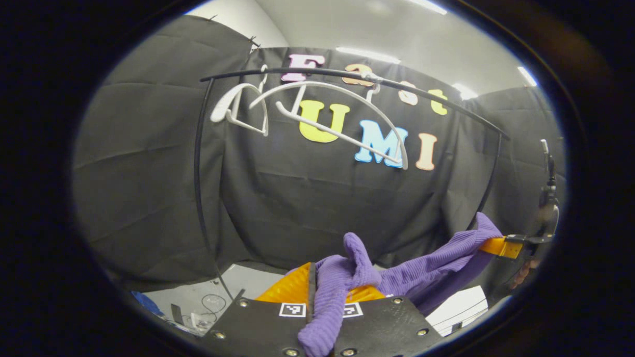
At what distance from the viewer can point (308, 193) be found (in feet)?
3.60

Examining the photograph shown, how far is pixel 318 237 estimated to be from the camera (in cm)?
112.5

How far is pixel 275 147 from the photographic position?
107.4cm

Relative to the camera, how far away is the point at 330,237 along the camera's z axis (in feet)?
3.71

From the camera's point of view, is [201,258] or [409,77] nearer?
[201,258]

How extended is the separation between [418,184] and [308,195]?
84.7 centimetres

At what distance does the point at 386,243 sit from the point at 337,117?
3.995 ft

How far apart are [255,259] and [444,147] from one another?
1.90m

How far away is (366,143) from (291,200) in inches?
26.69

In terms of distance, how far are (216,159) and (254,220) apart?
551mm

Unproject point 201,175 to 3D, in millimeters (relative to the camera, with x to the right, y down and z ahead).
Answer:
(-723, -18, 847)

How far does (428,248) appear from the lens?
1037 mm

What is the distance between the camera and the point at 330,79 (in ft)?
3.46

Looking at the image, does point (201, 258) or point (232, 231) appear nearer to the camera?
point (201, 258)

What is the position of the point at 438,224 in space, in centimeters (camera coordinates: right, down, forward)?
(98.5, 42.3, 103.5)

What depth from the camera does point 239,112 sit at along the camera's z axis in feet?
3.37

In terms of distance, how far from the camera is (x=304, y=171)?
1.09 meters

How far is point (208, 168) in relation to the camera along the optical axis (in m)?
0.90

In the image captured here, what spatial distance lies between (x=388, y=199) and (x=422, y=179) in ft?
1.12

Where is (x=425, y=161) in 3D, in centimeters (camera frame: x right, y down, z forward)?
(83.2, -15.0, 108.3)

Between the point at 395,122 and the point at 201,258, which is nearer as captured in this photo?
the point at 201,258
